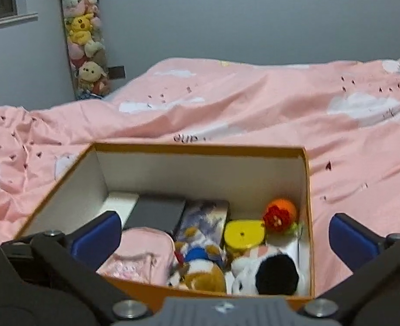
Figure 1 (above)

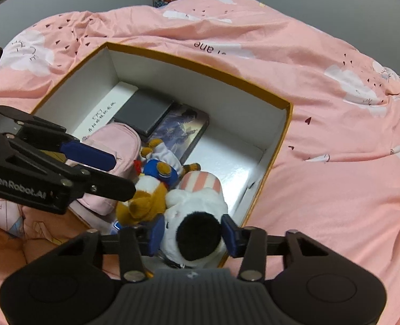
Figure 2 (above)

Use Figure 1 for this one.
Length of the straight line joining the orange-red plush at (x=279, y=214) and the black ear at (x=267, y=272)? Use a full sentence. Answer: Measured in 3D, the distance from the orange-red plush at (x=279, y=214) to the black ear at (x=267, y=272) is 0.140 m.
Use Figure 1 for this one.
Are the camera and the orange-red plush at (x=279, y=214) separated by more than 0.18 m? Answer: yes
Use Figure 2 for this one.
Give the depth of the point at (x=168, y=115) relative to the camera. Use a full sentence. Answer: From where the picture was taken, the point at (x=168, y=115) is about 0.297 m away.
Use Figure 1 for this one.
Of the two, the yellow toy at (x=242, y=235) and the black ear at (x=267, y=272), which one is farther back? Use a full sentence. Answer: In terms of distance to the camera, between the yellow toy at (x=242, y=235) and the black ear at (x=267, y=272) the larger belongs to the yellow toy.
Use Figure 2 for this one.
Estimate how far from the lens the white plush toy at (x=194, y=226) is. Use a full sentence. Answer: The distance between the lens and the white plush toy at (x=194, y=226) is 0.142 m.
